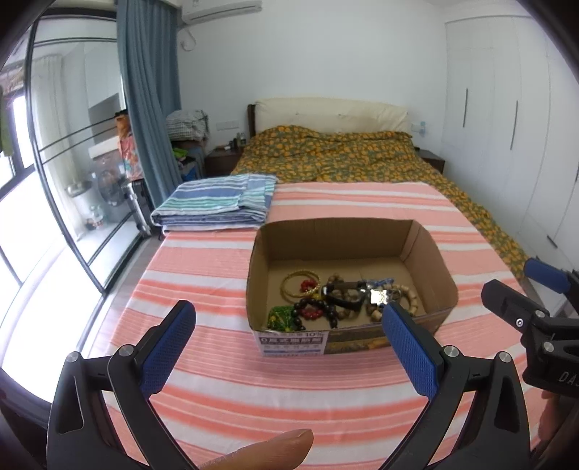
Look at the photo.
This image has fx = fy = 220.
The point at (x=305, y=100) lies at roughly 77.2 inches from the camera.
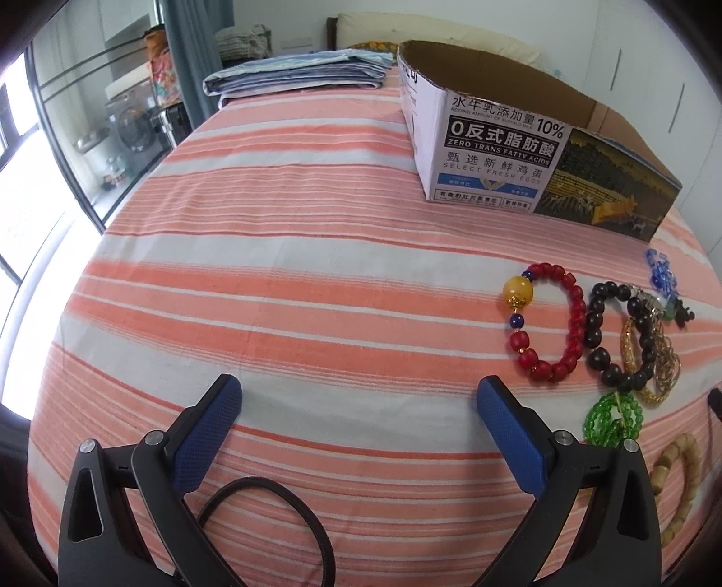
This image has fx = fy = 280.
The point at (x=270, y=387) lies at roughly 4.4 inches from the camera.
